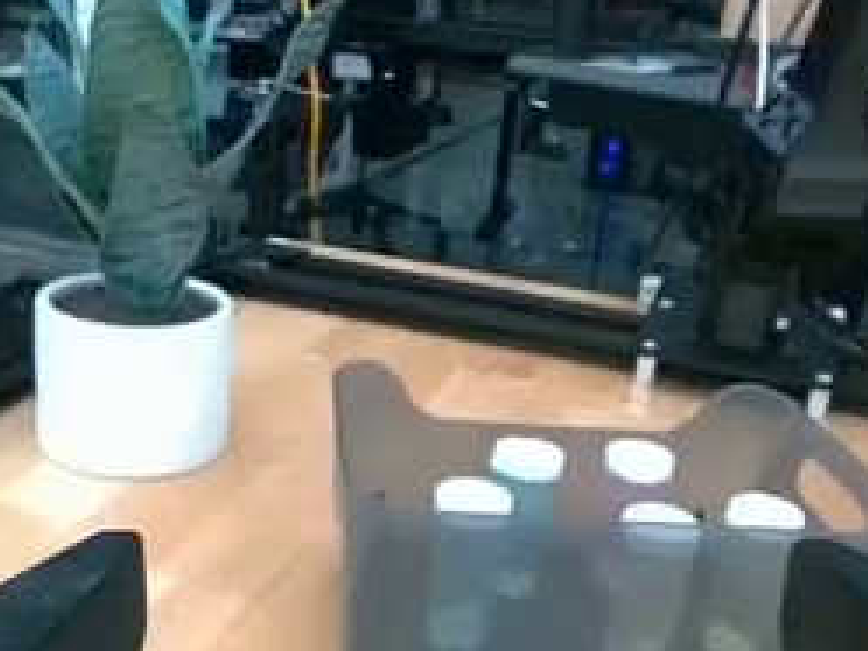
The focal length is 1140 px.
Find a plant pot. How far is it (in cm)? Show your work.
Location: (134, 383)
Endpoints: (36, 376), (232, 376)
Size in the image = 232 - 36 = 196 px
Physical size ~ 9.5 cm
Depth = focal length * physical size / size in the image = 1140 * 9.5 / 196 = 55.3 cm
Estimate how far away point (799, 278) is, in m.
0.709
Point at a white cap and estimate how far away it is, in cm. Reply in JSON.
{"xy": [642, 460], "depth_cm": 45.6}
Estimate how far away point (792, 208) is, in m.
0.649
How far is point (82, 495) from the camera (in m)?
0.525
